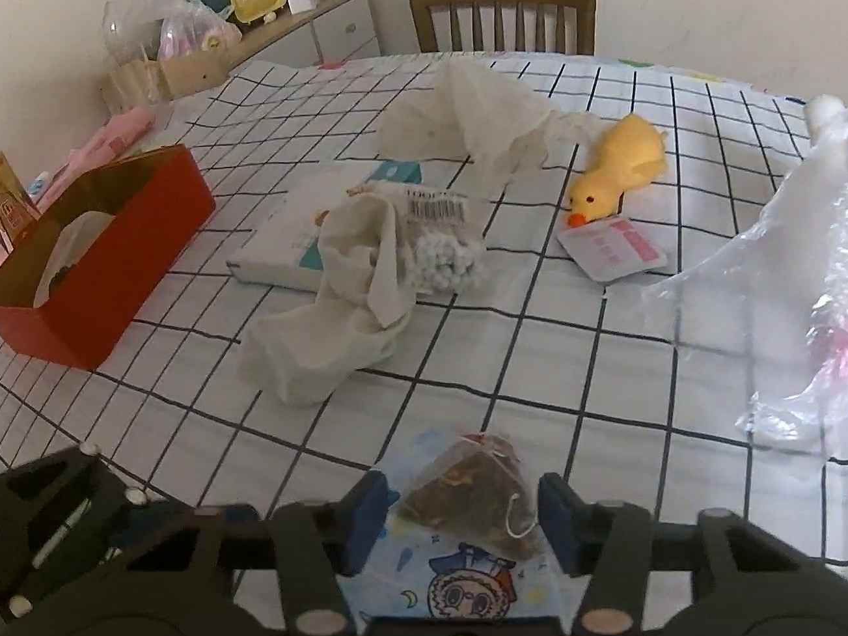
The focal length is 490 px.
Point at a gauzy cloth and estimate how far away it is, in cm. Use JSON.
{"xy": [297, 353], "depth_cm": 21.2}
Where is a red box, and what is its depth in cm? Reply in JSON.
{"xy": [156, 195], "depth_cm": 29.2}
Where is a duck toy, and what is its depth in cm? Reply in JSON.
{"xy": [630, 153], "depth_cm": 27.7}
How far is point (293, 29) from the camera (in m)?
0.74
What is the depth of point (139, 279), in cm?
29.1
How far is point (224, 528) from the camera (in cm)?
8.0
